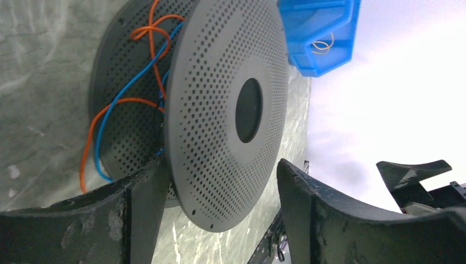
Within 2 cm, is the end effector aimed at the black perforated spool at (230,55)? nope
What's the approach distance from the fingertips to the black perforated spool at (230,55)? Reply in plain English. The forward offset of the black perforated spool at (230,55) from the gripper's fingertips along the gripper's pointing direction is 5.5 cm.
How much lateral travel brings the tool tip in line with the blue bin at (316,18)? Reply in plain English. Laterally, the blue bin lies away from the gripper tips by 12.7 cm to the right.
How far must I push the gripper forward so the fingertips line up with the blue bin? Reply in plain English. The fingertips would draw even with the blue bin after a forward move of 27.2 cm.
